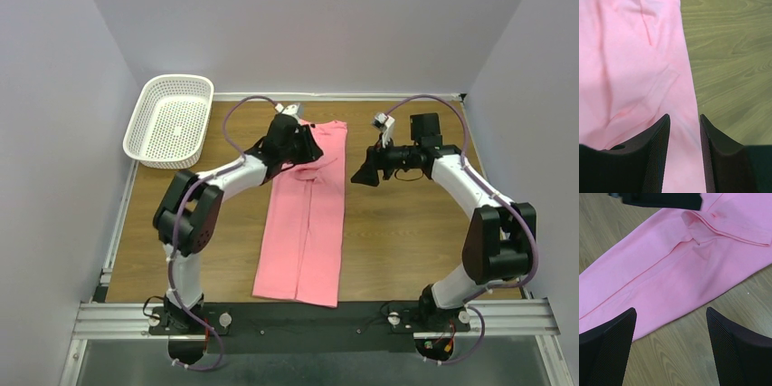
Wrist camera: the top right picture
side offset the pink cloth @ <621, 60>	Left by 0.087 m.
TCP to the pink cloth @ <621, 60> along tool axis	0.092 m.
